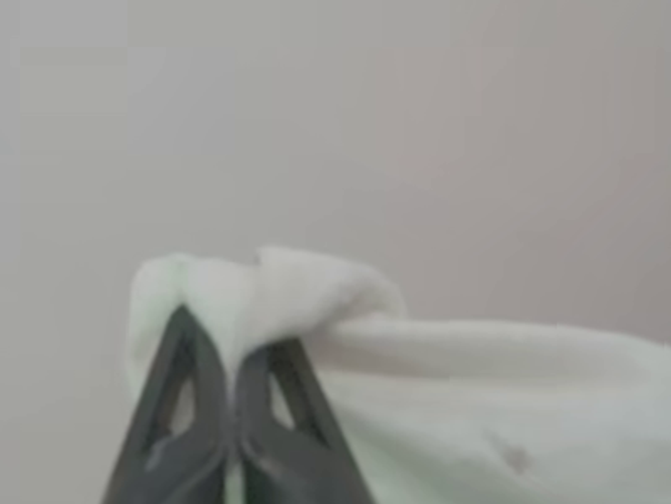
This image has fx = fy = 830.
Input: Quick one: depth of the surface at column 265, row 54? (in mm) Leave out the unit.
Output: 352
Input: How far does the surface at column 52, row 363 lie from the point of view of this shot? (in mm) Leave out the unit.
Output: 348
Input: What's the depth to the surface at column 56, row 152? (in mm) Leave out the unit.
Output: 334
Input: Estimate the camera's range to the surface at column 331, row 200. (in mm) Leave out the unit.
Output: 367
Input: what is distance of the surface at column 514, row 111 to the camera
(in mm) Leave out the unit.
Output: 381
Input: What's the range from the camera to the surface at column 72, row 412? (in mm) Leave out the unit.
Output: 356
